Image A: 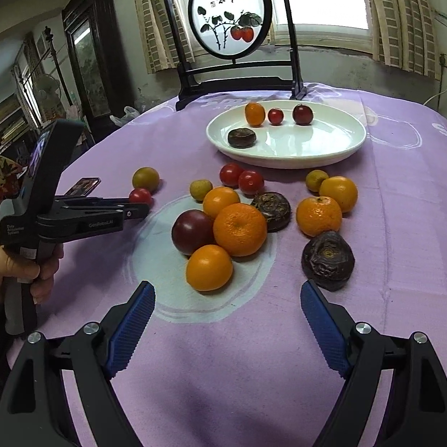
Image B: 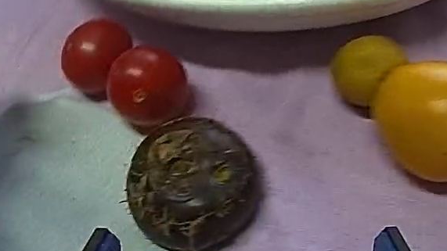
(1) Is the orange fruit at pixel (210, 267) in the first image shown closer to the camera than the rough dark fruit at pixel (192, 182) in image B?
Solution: no
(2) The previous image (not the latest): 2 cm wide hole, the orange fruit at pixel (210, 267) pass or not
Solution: no
